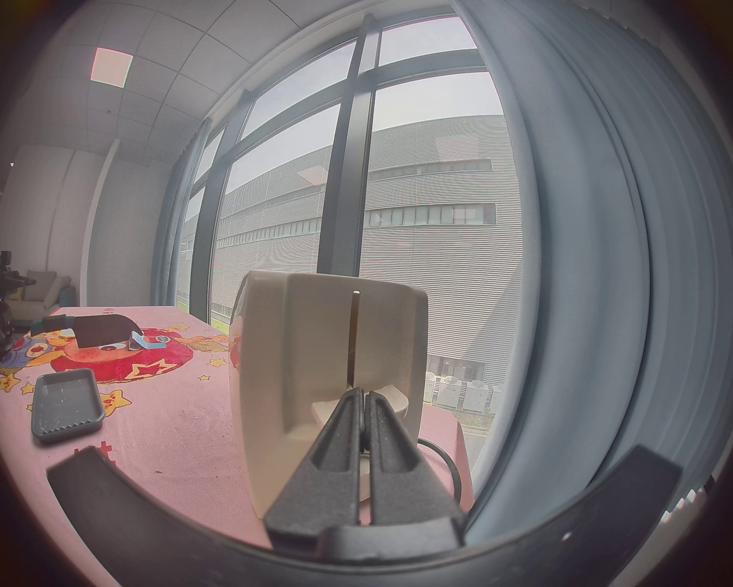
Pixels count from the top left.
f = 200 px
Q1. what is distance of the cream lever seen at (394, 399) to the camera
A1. Roughly 9.9 centimetres

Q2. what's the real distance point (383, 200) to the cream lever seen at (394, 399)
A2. Roughly 64.9 centimetres

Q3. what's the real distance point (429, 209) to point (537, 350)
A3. Roughly 46.1 centimetres

